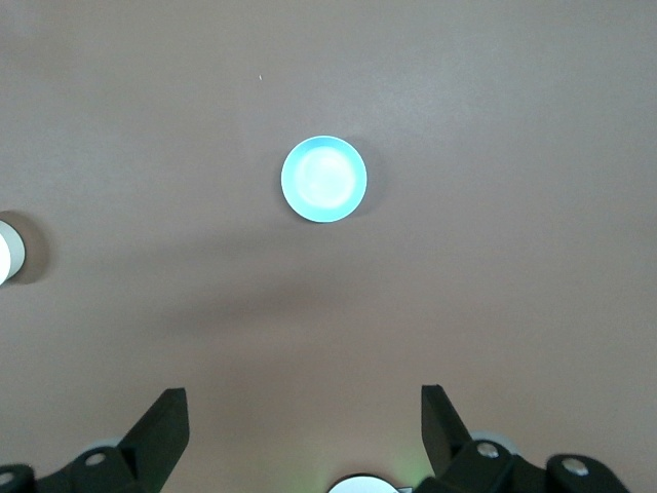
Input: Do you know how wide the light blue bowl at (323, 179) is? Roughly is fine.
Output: 121 mm or so.
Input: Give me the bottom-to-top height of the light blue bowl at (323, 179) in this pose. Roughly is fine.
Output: Its top is 28 mm up.
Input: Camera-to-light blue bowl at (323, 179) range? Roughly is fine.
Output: Depth: 586 mm.
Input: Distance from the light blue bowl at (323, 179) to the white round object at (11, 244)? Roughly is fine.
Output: Around 482 mm.
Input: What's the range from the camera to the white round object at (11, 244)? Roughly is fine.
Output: About 595 mm from the camera.
